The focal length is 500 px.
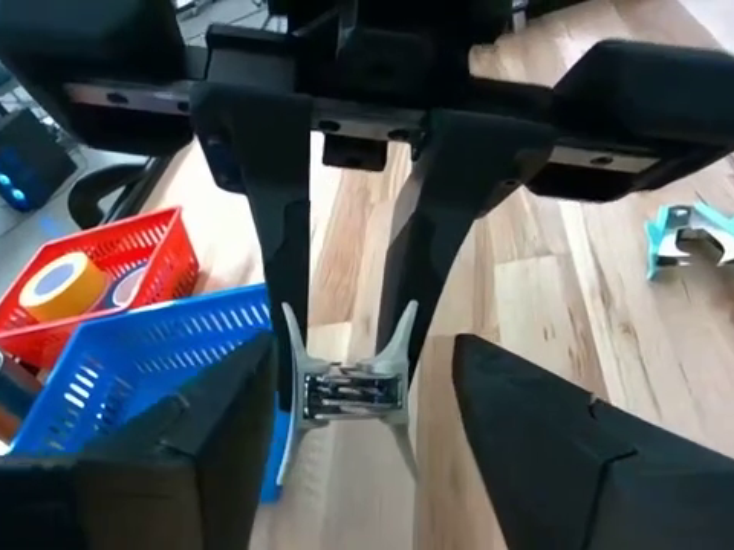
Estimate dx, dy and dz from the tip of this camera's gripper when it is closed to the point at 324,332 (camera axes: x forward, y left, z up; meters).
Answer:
(0.213, 0.029, -0.017)

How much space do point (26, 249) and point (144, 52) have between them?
10.574 ft

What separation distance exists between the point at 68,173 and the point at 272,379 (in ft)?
12.37

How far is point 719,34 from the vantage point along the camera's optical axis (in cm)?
41.3

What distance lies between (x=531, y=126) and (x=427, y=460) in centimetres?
17.0

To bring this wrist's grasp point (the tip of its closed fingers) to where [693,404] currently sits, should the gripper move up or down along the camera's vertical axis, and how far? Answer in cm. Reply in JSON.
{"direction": "down", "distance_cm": 3.6}

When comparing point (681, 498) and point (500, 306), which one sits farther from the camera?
point (500, 306)

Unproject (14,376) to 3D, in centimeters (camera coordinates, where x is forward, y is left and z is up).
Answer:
(28.2, 21.5, -6.2)

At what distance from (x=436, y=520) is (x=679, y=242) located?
0.643 feet

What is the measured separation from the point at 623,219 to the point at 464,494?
0.19 meters

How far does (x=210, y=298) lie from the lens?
0.943ft

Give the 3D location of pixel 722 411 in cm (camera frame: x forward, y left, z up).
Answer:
(21.8, -14.8, -5.7)

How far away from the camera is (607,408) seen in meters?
0.07

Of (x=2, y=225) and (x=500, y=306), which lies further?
(x=2, y=225)

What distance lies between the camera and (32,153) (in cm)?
298.5

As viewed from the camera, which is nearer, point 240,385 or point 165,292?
point 240,385

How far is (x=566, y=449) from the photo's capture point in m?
0.07

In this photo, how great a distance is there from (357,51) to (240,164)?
0.04m

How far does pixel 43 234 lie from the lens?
275.8cm

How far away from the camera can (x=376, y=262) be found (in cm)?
35.5

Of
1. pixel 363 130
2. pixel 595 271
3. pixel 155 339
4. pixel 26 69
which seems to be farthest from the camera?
pixel 155 339

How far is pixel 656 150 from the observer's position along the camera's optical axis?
13.5cm

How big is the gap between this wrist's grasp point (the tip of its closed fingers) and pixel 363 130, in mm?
69

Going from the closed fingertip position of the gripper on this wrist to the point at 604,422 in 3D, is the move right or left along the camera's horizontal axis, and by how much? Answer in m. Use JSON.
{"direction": "right", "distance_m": 0.032}

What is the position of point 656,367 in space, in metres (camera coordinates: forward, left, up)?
(0.240, -0.134, -0.043)

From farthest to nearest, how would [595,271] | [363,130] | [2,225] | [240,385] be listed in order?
[2,225], [595,271], [363,130], [240,385]

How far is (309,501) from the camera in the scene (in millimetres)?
245
